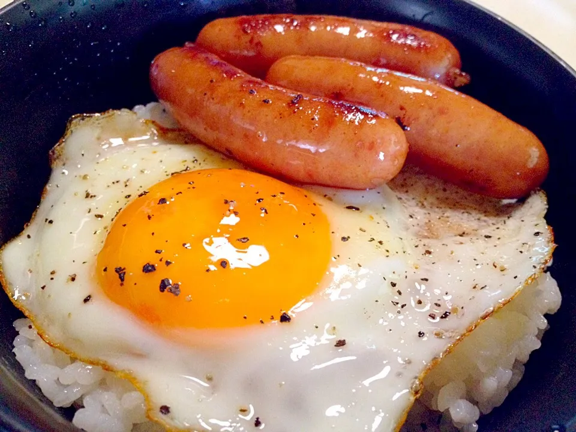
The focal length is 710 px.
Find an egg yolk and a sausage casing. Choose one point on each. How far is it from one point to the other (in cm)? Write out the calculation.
Egg yolk: pixel (215, 251), depth: about 13.3 cm
Sausage casing: pixel (432, 123), depth: about 15.3 cm
Offset in the image plane: about 5.2 cm
Depth offset = 15.3 - 13.3 = 2.0 cm
Distance = sqrt(offset in the image plane^2 + depth offset^2) = sqrt(5.2^2 + 2.0^2) = 5.6 cm
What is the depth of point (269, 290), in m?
0.13
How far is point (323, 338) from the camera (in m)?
0.13
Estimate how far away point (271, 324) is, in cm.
13.1
